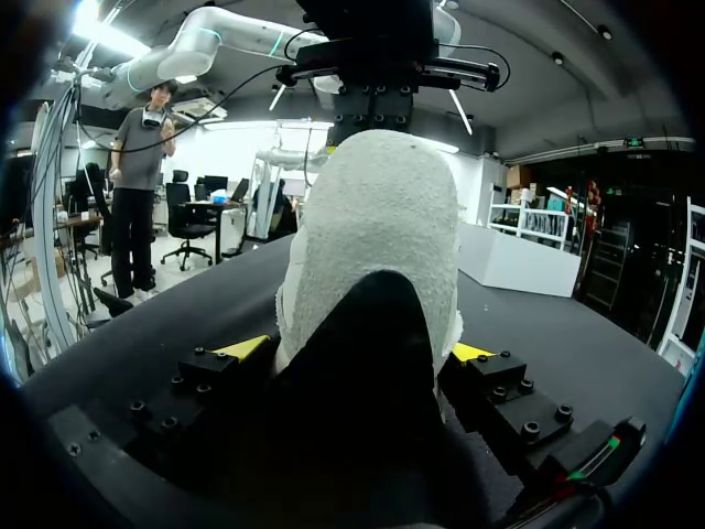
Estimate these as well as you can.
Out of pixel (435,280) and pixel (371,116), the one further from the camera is pixel (371,116).
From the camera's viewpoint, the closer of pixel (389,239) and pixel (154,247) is pixel (389,239).
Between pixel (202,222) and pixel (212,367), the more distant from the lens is pixel (202,222).
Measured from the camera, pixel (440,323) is 2.7 inches away.
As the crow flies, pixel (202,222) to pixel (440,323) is 121.1 inches.
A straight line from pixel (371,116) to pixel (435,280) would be 4.0 inches long.
